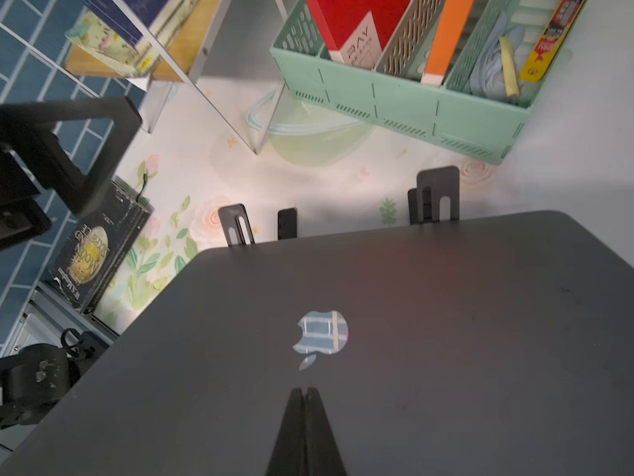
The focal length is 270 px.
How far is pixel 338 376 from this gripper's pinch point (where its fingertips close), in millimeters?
51

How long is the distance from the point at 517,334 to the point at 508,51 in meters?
0.353

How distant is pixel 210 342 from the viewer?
0.179m

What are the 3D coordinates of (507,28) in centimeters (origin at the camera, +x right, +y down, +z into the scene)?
(24.0, -24.9, 36.8)

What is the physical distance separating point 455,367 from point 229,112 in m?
0.518

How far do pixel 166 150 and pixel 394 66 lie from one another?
0.440 metres

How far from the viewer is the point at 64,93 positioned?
1.559ft

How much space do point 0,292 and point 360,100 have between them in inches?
29.23

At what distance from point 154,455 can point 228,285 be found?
0.119 meters

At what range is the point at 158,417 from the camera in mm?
142

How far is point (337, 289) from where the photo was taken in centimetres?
19.1

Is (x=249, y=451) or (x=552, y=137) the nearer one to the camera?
(x=249, y=451)

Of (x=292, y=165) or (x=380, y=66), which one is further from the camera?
(x=292, y=165)

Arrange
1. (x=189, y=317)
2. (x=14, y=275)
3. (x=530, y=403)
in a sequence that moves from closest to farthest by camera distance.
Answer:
(x=530, y=403)
(x=189, y=317)
(x=14, y=275)

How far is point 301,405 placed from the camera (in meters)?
0.082

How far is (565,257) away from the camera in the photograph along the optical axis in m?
0.171

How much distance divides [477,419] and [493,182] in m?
0.301

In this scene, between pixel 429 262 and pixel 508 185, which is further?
pixel 508 185

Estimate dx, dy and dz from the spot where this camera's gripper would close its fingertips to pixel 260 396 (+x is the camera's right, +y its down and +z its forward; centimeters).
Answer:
(-2.4, 2.6, 4.6)

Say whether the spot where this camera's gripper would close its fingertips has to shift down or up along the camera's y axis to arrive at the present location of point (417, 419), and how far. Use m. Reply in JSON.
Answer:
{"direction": "down", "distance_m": 0.020}

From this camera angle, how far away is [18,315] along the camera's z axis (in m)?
0.506

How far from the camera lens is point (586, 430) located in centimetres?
10.6

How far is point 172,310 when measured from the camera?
0.217 metres

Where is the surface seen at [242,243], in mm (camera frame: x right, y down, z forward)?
(-80, 6, 277)

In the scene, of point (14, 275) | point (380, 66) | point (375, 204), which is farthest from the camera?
point (14, 275)

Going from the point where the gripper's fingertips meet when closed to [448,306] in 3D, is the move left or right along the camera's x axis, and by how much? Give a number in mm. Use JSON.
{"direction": "right", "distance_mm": 82}

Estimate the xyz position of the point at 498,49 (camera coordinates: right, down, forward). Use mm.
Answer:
(221, -216, 353)
